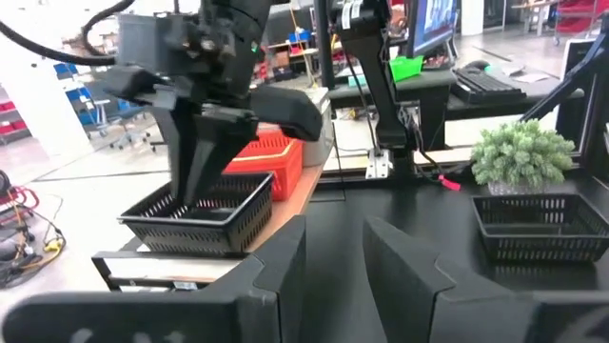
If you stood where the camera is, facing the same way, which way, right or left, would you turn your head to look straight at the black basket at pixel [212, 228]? left
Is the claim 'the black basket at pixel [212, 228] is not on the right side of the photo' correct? yes
